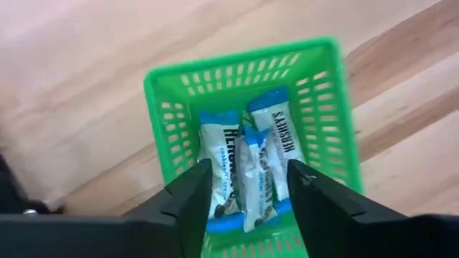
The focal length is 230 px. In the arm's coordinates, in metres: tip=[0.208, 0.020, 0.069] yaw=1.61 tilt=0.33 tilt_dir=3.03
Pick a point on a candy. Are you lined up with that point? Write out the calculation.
Candy: at (247, 168)
Going straight down, the gripper lands at: (241, 155)
Error right in the image ≈ 0.004 m
Error up in the image ≈ -0.009 m
Image right, in the arm's axes = (cos(yaw), sin(yaw)) = (cos(1.61), sin(1.61)) = (-0.039, 0.999)
Image up, in the arm's axes = (-sin(yaw), cos(yaw)) = (-0.999, -0.039)
Move = error right · image right + error up · image up = 0.004 · (-0.039, 0.999) + (-0.009) · (-0.999, -0.039) = (0.009, 0.004) m
Goal = tip + move = (0.208, 0.020) + (0.009, 0.004) = (0.217, 0.024) m
Distance to move = √(0.009² + 0.004²) = 0.010 m
Lined up (within 0.02 m)? 0.010 < 0.02, so yes
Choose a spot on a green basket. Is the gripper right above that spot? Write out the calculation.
Green basket: at (330, 129)
Going straight down, the gripper lands at: (241, 155)
Error right in the image ≈ 0.060 m
Error up in the image ≈ 0.019 m
Image right, in the arm's axes = (cos(yaw), sin(yaw)) = (cos(1.61), sin(1.61)) = (-0.039, 0.999)
Image up, in the arm's axes = (-sin(yaw), cos(yaw)) = (-0.999, -0.039)
Move = error right · image right + error up · image up = 0.060 · (-0.039, 0.999) + 0.019 · (-0.999, -0.039) = (-0.021, 0.059) m
Goal = tip + move = (0.208, 0.020) + (-0.021, 0.059) = (0.187, 0.079) m
Distance to move = √((-0.021)² + 0.059²) = 0.063 m
Lined up (within 0.02 m)? 0.063 ≥ 0.02, so no
